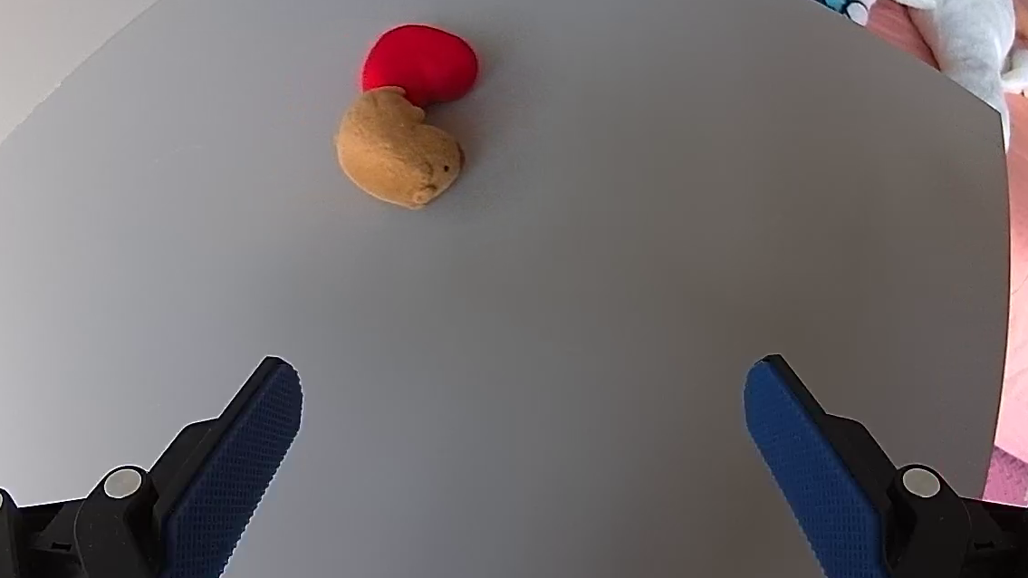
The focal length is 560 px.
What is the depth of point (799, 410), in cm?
8.5
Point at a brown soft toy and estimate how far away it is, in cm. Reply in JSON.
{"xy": [395, 154], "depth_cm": 18.3}
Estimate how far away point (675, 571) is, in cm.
13.8
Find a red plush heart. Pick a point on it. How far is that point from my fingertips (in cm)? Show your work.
Where the fingertips would meet: pixel (524, 368), depth ≈ 13.1 cm
Red plush heart: pixel (425, 61), depth ≈ 21.5 cm
Ahead = object depth − fingertip depth = 21.5 − 13.1 = 8.4 cm
Right of the fingertips ≈ -4.0 cm
Down from the fingertips ≈ -9.9 cm
Total distance = √(ahead² + right² + down²) = √(8.4² + (-4.0)² + (-9.9)²) = 13.6 cm
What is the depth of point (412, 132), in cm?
18.8
